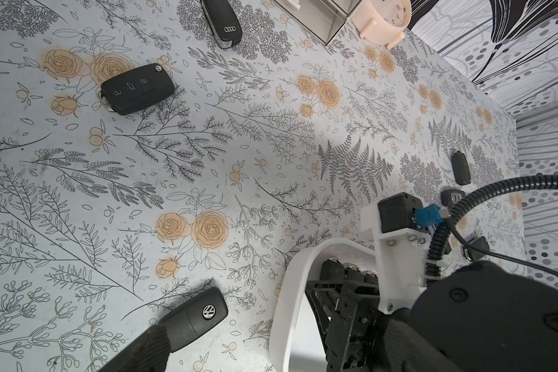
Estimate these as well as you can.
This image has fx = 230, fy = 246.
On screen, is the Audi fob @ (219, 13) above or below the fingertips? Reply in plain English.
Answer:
The Audi fob @ (219, 13) appears above the fingertips in the photo.
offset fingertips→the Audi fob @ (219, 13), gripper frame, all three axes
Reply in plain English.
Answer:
Shift 0.065 metres to the left, 0.156 metres up and 0.280 metres forward.
